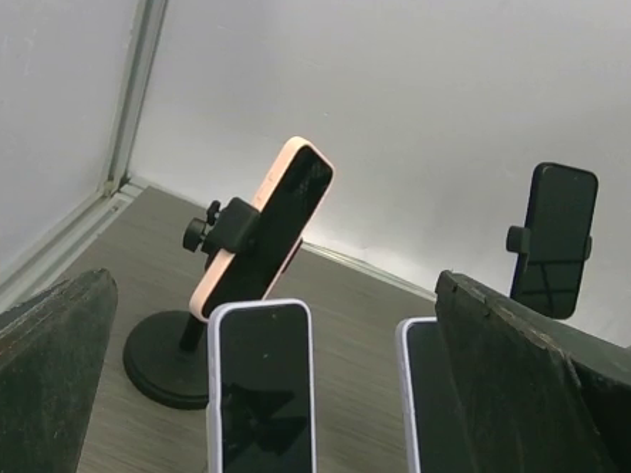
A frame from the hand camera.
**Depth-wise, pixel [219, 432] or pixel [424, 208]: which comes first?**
Pixel [219, 432]

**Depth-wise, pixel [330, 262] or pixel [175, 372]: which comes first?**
Pixel [175, 372]

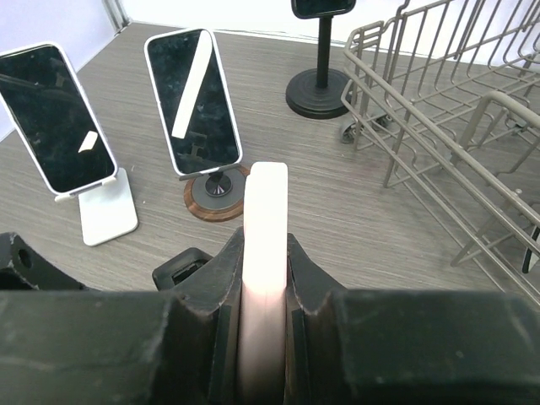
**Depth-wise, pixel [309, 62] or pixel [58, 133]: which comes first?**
Pixel [58, 133]

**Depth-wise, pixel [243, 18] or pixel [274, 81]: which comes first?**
Pixel [274, 81]

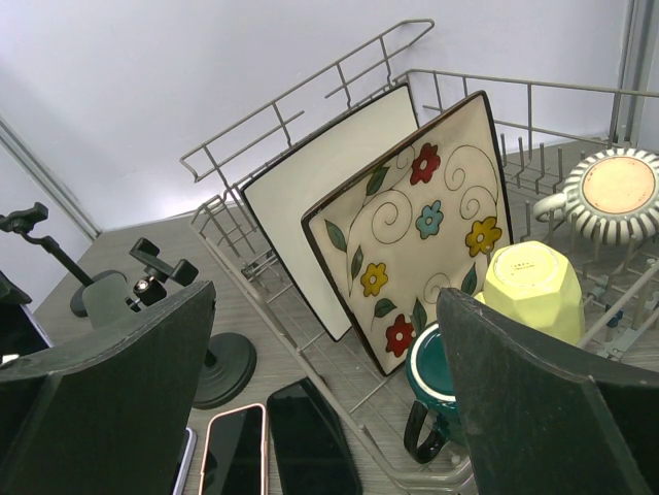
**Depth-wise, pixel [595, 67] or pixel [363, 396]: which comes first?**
Pixel [363, 396]

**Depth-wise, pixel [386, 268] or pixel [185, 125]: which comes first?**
Pixel [386, 268]

